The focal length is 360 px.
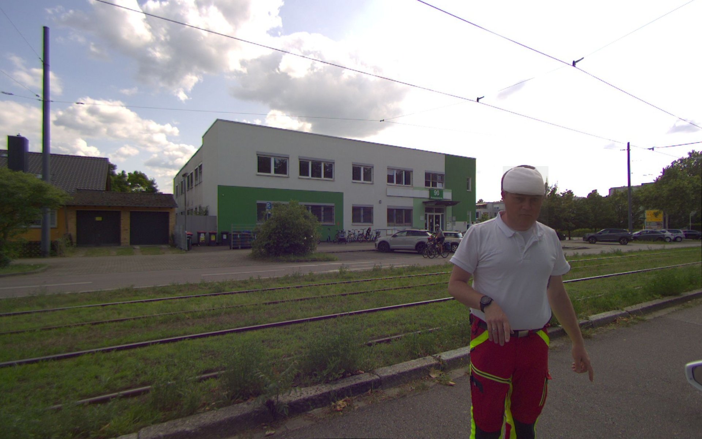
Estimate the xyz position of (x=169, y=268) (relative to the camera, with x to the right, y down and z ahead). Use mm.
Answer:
(-6865, 1661, 13451)

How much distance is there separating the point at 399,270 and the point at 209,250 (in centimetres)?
1445

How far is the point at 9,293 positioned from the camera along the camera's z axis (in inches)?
315

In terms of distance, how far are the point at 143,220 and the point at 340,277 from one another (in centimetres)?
2073

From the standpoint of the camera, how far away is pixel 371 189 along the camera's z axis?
1375 inches

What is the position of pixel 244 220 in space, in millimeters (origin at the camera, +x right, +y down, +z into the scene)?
(-8635, -158, 28310)

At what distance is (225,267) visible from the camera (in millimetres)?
13715

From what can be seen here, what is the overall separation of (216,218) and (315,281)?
809 inches

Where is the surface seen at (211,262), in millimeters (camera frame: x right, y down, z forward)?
(-6251, 1688, 15846)

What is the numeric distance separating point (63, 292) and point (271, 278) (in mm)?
4355

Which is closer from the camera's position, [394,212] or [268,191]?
[268,191]

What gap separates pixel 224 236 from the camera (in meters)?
26.8

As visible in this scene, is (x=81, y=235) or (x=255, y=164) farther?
(x=255, y=164)

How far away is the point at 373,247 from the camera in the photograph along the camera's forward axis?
987 inches

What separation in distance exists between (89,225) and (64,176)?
6505 mm

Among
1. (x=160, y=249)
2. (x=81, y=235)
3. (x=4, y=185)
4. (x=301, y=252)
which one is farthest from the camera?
(x=81, y=235)

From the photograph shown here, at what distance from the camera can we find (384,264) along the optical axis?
1408cm

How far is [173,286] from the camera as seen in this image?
831cm

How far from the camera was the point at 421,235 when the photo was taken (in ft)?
75.5

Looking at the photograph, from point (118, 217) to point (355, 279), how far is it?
21.4m

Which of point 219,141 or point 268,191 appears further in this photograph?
point 268,191

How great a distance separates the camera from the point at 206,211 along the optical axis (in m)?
30.4

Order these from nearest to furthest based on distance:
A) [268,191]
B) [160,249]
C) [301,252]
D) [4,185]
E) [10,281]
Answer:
[10,281]
[4,185]
[301,252]
[160,249]
[268,191]
